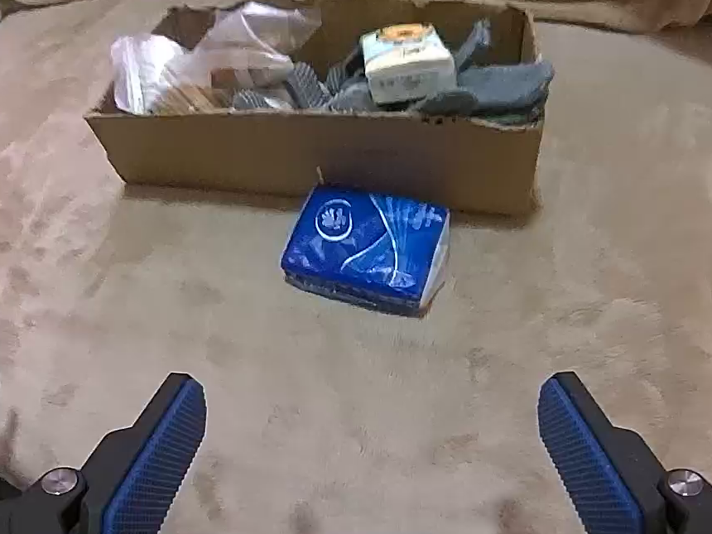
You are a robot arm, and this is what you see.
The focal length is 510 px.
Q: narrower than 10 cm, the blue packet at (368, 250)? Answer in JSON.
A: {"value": true}
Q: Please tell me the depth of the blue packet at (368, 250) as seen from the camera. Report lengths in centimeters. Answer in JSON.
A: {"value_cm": 24.8}
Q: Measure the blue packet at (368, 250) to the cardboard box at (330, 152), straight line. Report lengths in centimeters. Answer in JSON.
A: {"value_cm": 5.3}
